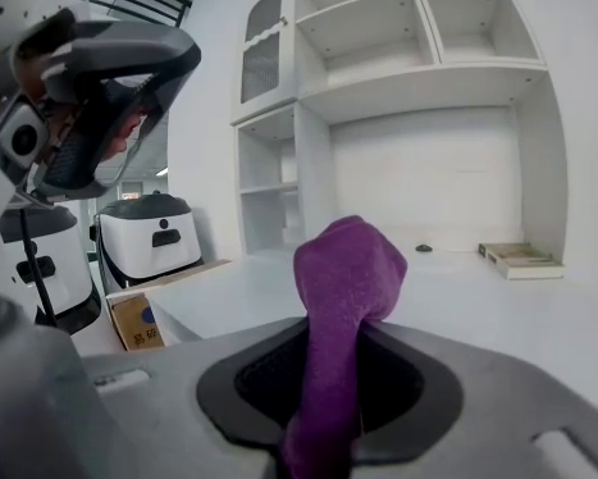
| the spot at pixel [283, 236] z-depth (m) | 0.90 |
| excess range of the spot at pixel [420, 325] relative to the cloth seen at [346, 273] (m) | 0.15 |
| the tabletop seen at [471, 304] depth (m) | 0.25 |
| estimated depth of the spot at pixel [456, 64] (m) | 0.24 |
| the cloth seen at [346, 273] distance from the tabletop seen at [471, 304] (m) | 0.33 |
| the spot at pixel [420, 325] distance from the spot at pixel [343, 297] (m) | 0.24 |
